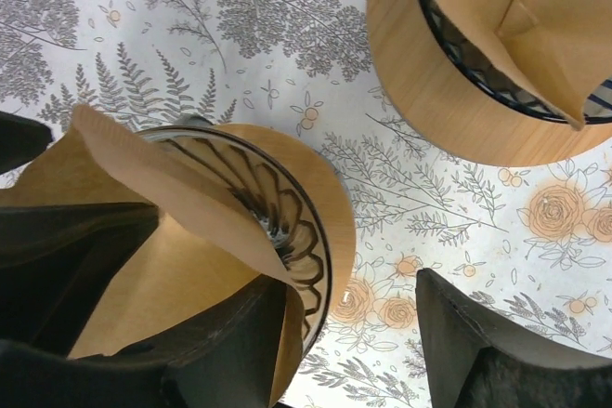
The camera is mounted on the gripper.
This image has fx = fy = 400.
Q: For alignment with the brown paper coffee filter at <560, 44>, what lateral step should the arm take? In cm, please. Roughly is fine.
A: Probably 6 centimeters right.
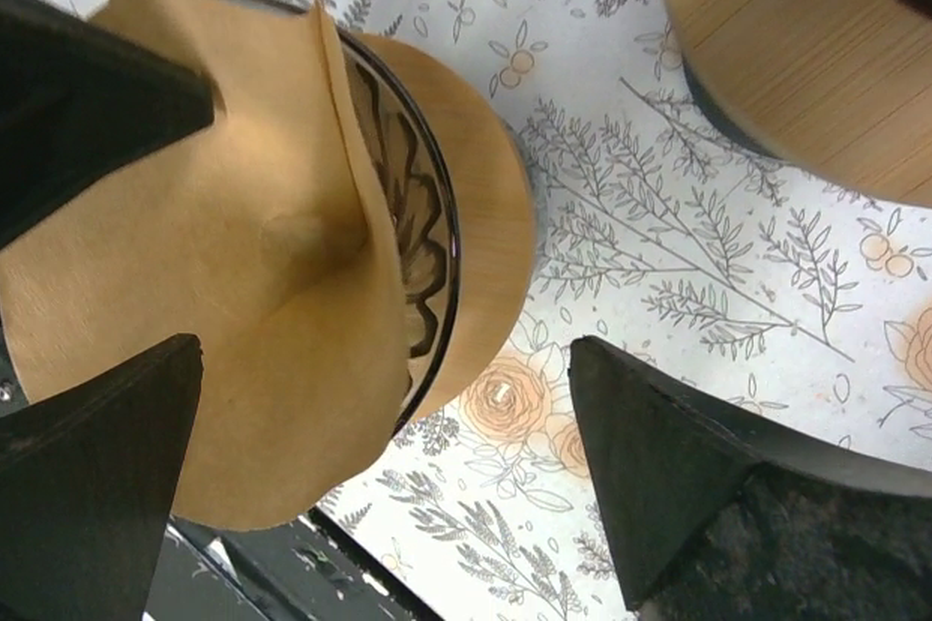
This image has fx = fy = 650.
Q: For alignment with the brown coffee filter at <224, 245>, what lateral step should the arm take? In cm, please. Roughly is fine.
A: Probably 4 centimeters left.
